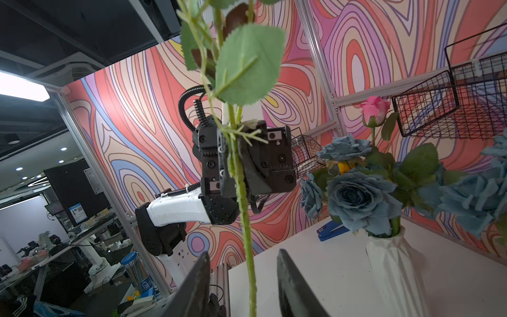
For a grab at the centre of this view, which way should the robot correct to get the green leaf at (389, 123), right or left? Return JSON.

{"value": "right"}

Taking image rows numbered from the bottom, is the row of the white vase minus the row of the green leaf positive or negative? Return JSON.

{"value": "negative"}

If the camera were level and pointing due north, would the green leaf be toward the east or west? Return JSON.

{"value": "east"}

